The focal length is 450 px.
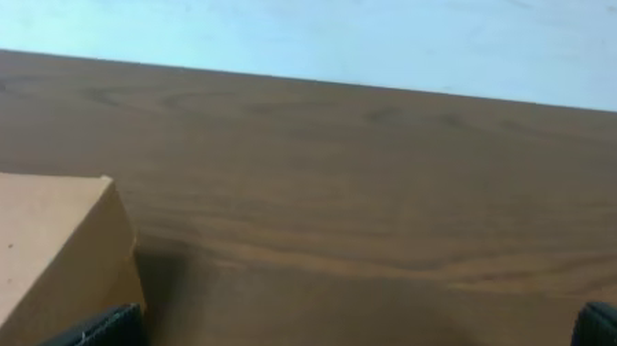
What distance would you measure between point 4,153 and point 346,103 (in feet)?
1.147

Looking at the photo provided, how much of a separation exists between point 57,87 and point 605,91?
684 millimetres

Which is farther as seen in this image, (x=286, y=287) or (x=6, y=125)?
(x=6, y=125)

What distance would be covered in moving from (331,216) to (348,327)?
110mm

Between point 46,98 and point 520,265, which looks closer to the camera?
point 520,265

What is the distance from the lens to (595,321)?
0.086 metres

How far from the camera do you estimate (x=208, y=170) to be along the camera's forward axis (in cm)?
42.1

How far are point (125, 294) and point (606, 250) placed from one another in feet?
1.168

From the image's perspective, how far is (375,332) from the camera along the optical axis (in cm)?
27.9

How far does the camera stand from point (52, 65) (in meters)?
0.604

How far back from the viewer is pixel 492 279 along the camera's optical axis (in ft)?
1.036

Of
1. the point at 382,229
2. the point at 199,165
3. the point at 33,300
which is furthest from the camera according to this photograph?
the point at 199,165

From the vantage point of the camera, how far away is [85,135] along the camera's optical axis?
46.6 centimetres

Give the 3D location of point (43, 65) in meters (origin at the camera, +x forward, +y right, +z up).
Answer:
(0.602, -0.335, 0.137)

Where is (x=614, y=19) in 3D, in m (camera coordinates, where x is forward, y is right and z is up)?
(0.500, 0.371, 0.186)

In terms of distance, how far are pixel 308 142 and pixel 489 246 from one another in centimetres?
21.2

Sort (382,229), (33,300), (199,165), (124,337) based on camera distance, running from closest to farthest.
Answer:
(124,337) < (33,300) < (382,229) < (199,165)

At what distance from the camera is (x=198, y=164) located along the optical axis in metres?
0.431

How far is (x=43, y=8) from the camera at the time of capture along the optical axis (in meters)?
0.592

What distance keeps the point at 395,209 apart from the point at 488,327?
0.130 meters

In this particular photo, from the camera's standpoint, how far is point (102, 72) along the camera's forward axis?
1.953 feet

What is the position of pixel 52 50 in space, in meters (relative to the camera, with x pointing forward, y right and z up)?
(0.621, -0.333, 0.162)
